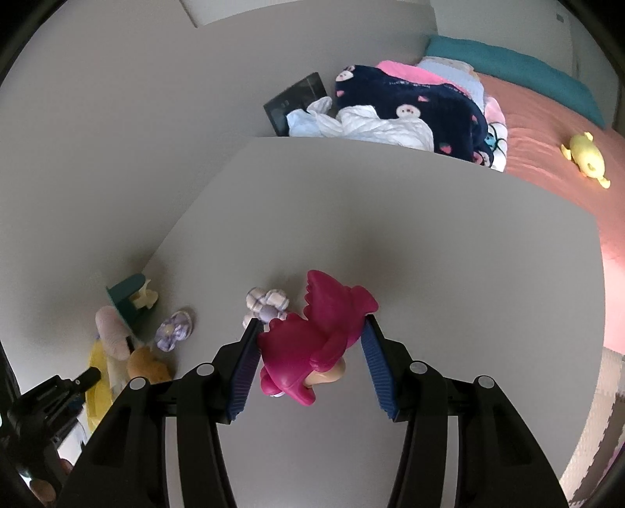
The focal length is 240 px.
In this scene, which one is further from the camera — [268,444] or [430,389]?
[268,444]

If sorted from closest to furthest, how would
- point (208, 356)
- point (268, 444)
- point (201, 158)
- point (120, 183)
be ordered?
1. point (268, 444)
2. point (208, 356)
3. point (120, 183)
4. point (201, 158)

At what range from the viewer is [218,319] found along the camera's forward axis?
0.623 ft

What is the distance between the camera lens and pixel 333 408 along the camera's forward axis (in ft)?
0.428

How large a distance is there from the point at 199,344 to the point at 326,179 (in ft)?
0.655

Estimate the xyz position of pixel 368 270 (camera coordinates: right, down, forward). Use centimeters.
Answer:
(4.1, 0.5, 17.1)

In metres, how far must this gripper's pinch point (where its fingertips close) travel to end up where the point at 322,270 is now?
0.063

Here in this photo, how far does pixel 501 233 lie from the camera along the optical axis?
0.148 m

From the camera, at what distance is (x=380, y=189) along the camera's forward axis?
0.679 feet

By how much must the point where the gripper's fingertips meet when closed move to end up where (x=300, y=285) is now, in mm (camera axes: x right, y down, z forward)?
(-10, -21, 53)

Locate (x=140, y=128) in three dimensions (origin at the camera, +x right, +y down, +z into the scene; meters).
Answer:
(-0.207, -0.163, 0.197)

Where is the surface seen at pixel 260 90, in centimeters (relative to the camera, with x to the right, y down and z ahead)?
(-8.4, -28.4, 31.0)

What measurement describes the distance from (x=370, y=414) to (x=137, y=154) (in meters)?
0.345

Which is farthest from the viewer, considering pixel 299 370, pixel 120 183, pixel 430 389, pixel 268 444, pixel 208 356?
pixel 120 183

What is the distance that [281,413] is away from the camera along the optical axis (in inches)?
5.40

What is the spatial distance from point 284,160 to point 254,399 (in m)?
0.262

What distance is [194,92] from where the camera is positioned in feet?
0.752

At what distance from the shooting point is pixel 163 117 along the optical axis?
0.215m

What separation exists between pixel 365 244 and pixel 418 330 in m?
0.077

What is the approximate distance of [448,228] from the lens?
167 mm

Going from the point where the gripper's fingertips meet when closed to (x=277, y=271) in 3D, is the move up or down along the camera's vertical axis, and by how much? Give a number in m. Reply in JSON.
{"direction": "up", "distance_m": 0.031}

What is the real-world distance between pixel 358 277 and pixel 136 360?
0.203m

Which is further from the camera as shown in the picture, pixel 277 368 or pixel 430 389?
pixel 277 368

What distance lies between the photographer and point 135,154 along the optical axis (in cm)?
20.7

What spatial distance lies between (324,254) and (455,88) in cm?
42.5

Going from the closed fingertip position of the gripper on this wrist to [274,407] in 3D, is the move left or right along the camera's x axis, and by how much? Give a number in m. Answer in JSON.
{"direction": "left", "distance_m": 0.027}

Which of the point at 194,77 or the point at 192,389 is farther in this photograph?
the point at 194,77
